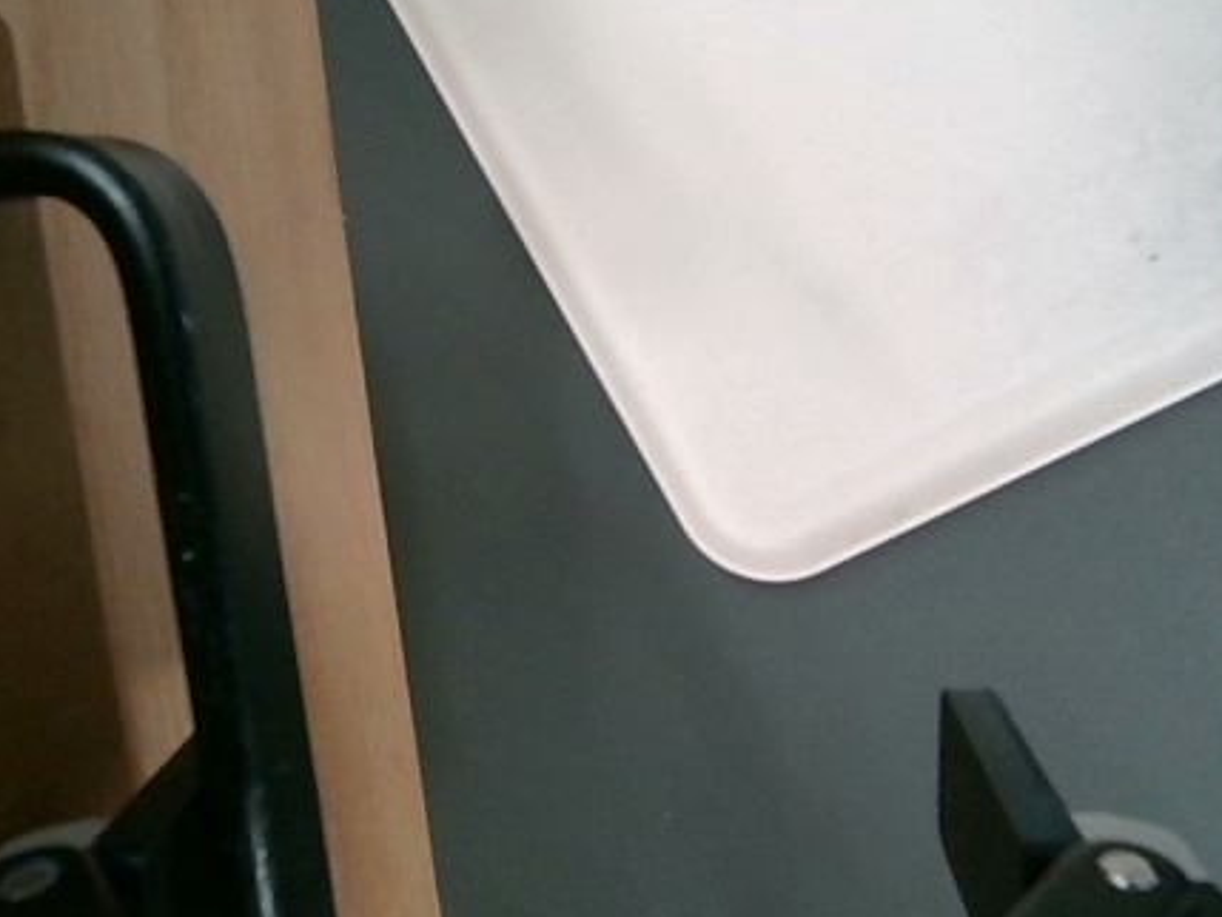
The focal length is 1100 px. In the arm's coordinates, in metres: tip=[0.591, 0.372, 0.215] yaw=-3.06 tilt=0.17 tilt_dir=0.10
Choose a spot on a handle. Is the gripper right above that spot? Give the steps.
Handle: at (220, 502)
Going straight down, the gripper lands at: (763, 400)
Offset right in the picture ≈ -0.031 m
Offset up in the picture ≈ 0.042 m (measured parallel to the ground, though from here the point appears below the landing spot)
Picture right, in the arm's axes = (cos(yaw), sin(yaw)) = (cos(-3.06), sin(-3.06)) = (-0.997, -0.082)
Picture up, in the arm's axes = (-sin(yaw), cos(yaw)) = (0.082, -0.997)
Move = offset right * picture right + offset up * picture up = -0.031 * (-0.997, -0.082) + 0.042 * (0.082, -0.997) = (0.034, -0.039) m
Goal = tip + move = (0.591, 0.372) + (0.034, -0.039) = (0.625, 0.333) m
Length of the move = sqrt(0.034^2 + (-0.039)^2) = 0.052 m
Lined up (within 0.02 m)? 0.052 >= 0.02, so no
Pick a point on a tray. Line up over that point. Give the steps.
Tray: at (890, 81)
Going straight down, the gripper lands at: (763, 400)
Offset right in the picture ≈ 0.042 m
Offset up in the picture ≈ 0.107 m
Picture right, in the arm's axes = (cos(yaw), sin(yaw)) = (cos(-3.06), sin(-3.06)) = (-0.997, -0.082)
Picture up, in the arm's axes = (-sin(yaw), cos(yaw)) = (0.082, -0.997)
Move = offset right * picture right + offset up * picture up = 0.042 * (-0.997, -0.082) + 0.107 * (0.082, -0.997) = (-0.033, -0.110) m
Goal = tip + move = (0.591, 0.372) + (-0.033, -0.110) = (0.558, 0.262) m
Length of the move = sqrt((-0.033)^2 + (-0.110)^2) = 0.115 m
Lined up before the move (within 0.02 m)? 0.115 >= 0.02, so no
